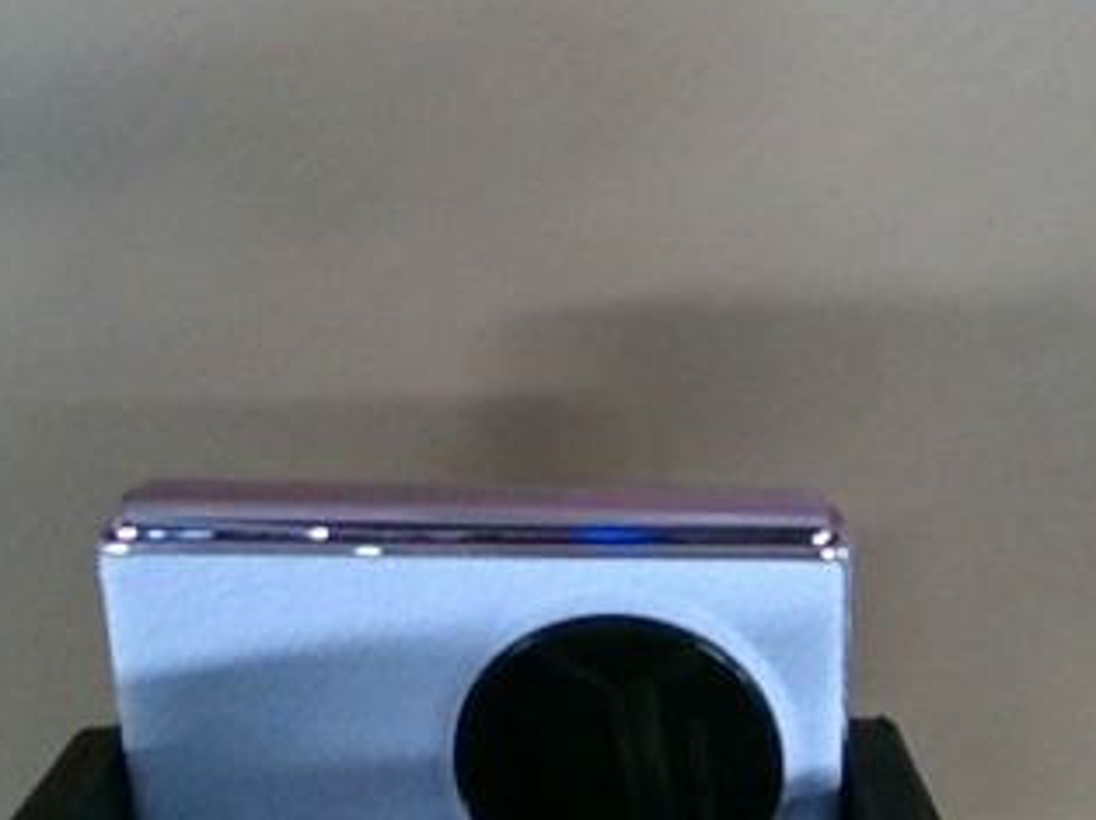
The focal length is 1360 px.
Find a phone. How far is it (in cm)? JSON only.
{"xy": [486, 755], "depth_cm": 13.0}
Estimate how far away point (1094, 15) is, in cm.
18.0
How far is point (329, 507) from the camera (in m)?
0.133
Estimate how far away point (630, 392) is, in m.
0.197
